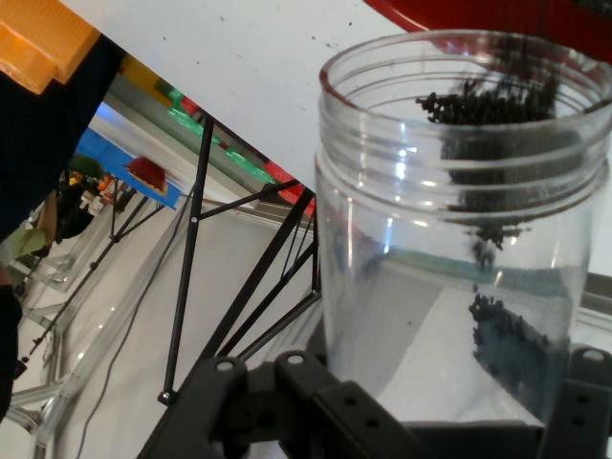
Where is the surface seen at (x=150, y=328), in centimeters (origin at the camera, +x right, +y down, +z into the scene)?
(-68.5, 43.4, 255.7)

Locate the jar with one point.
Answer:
(459, 229)

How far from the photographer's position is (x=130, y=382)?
2.39m

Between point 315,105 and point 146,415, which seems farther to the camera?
point 146,415

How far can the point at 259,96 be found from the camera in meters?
0.58

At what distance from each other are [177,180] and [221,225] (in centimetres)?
53.0

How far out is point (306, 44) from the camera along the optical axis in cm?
40.9

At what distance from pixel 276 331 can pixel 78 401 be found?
2413 millimetres

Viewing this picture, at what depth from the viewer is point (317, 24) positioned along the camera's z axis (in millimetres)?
374

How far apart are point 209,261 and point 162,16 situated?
1762mm

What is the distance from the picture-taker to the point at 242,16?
1.412 ft

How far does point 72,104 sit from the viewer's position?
103.4cm

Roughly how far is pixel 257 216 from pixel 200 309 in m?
0.45

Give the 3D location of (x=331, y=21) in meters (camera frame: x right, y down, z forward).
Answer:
(0.016, -0.130, 0.361)

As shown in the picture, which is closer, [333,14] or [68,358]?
[333,14]

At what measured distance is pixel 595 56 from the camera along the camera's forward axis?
162 mm

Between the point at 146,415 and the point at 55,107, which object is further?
the point at 146,415

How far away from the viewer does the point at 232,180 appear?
135.3cm
